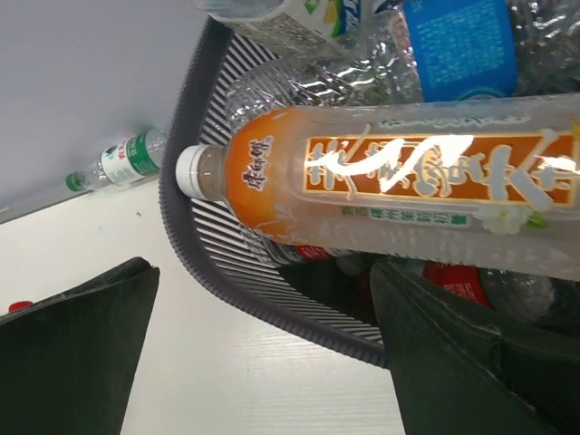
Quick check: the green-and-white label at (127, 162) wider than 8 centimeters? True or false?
False
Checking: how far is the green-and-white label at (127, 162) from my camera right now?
Around 58.7 centimeters
